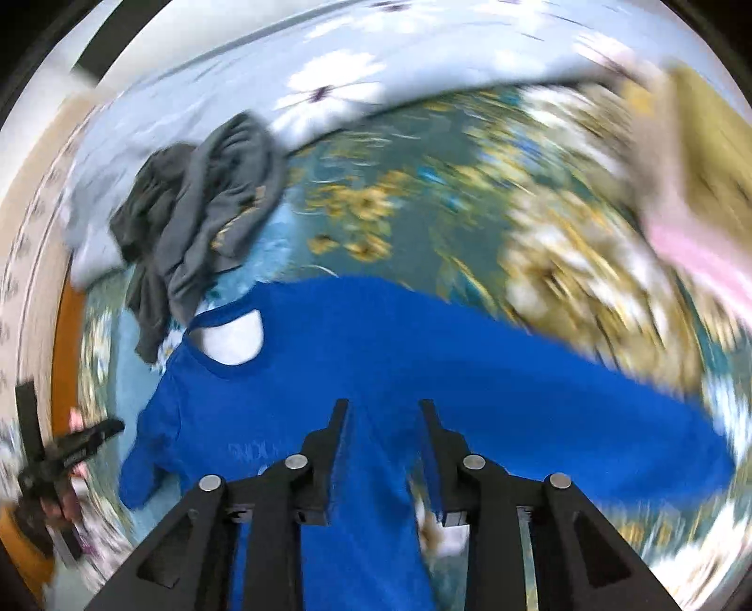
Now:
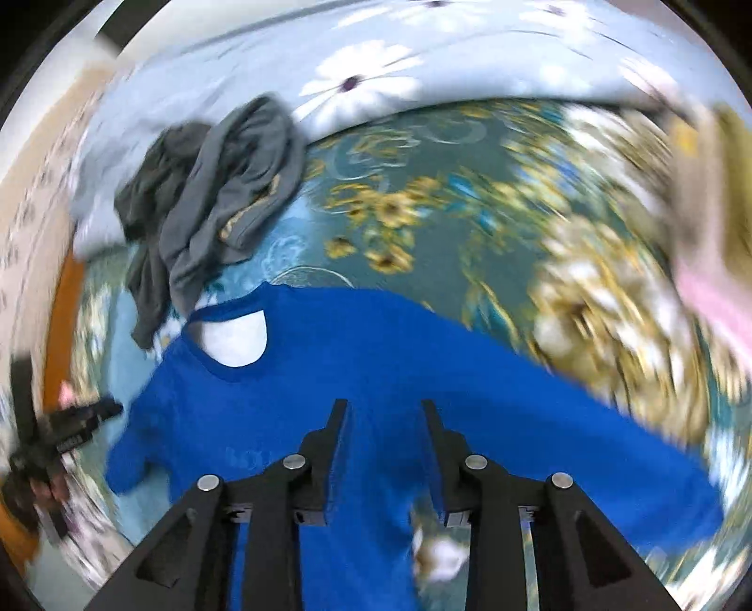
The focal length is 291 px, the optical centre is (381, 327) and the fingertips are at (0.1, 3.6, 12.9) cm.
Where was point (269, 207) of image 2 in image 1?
[256, 215]
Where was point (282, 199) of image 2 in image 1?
[267, 207]
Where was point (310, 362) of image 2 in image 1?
[304, 351]
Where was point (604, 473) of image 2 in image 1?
[599, 431]
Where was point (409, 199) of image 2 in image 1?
[382, 192]
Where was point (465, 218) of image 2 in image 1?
[435, 204]
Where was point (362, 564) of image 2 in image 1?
[367, 544]
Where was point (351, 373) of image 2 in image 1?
[344, 363]
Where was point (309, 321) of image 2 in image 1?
[300, 312]
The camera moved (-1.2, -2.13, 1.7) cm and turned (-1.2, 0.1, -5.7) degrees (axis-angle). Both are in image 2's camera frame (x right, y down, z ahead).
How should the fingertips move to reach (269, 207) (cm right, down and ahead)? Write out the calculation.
Match in image 1: (256, 215)
Lens distortion: too large to triangulate
Depth by eye ≈ 28.6 cm
Right of the camera ≈ -12.4 cm
Down from the camera ≈ -13.4 cm
Offset = (right, down, depth) − fingertips = (-12.4, -13.4, 28.6) − (0.1, 3.6, 12.9) = (-12.5, -17.0, 15.7) cm
Between the fingers? no
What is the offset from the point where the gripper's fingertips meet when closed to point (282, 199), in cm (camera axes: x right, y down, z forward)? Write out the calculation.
Match in image 1: (267, 207)
Lens distortion: too large to triangulate
Depth by eye ≈ 29.0 cm
Right of the camera ≈ -11.0 cm
Down from the camera ≈ -14.3 cm
Offset = (right, down, depth) − fingertips = (-11.0, -14.3, 29.0) − (0.1, 3.6, 12.9) = (-11.1, -17.9, 16.1) cm
Between the fingers? no
